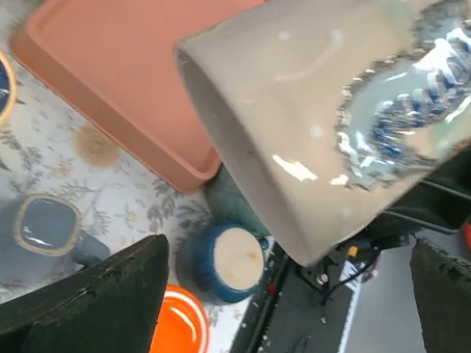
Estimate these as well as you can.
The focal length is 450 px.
Which edge of the image, right or left, should be trimmed inward to remove the grey mug at (31, 239) while keeping the blue mug at (220, 259)?
left

Would 'it's to the right of the grey mug at (31, 239)' be a correct hint for locating the blue mug at (220, 259) in this photo?
yes

